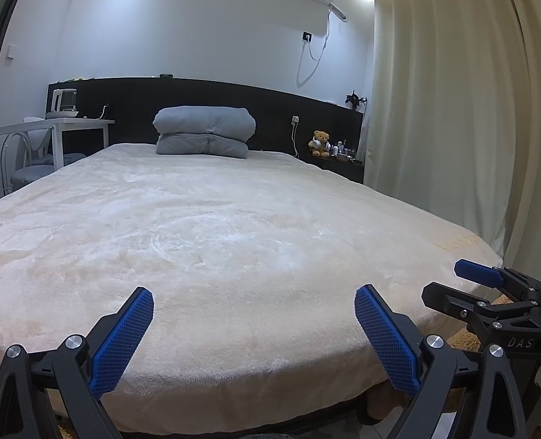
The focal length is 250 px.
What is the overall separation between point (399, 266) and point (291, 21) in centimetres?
248.0

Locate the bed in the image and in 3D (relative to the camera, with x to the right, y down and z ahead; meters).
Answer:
(214,234), at (-0.099, 0.026, 0.436)

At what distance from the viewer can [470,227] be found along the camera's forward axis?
1065 millimetres

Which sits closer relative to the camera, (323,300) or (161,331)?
(161,331)

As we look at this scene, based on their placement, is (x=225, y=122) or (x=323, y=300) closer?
(x=323, y=300)

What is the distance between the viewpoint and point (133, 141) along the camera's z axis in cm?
178.6

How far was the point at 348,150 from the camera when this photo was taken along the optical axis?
7.852ft

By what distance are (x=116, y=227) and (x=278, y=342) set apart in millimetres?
326

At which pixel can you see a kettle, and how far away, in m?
(67, 101), 1.167 m

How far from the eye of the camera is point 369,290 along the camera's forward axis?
10.4 centimetres

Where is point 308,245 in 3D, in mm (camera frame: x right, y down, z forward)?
(66, 46, 430)

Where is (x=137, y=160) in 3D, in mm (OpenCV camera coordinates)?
(-684, -310, 1153)

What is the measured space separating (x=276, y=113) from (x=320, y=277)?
206.1 cm

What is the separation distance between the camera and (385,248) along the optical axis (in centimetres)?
47.6

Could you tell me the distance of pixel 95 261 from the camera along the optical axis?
0.887ft

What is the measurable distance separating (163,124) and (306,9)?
1.89 metres

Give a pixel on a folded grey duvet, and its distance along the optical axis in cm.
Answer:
(205, 128), 154.0 cm

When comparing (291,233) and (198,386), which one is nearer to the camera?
(198,386)

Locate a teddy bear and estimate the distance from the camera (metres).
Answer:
[321,143], 2.254 metres

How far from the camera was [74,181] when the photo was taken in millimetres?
601

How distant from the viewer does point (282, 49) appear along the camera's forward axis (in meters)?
1.97
